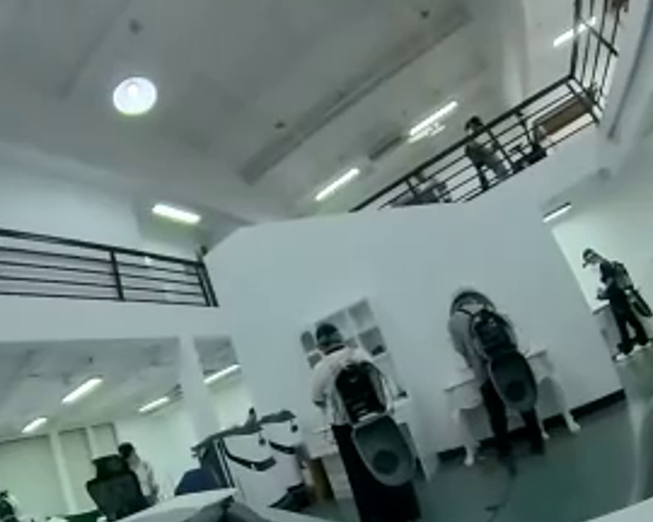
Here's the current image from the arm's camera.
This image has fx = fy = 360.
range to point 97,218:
4309 millimeters
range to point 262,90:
6261 millimeters
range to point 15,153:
3434 millimeters
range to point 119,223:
4615 millimeters
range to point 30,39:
3421 millimeters
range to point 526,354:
3137 millimeters
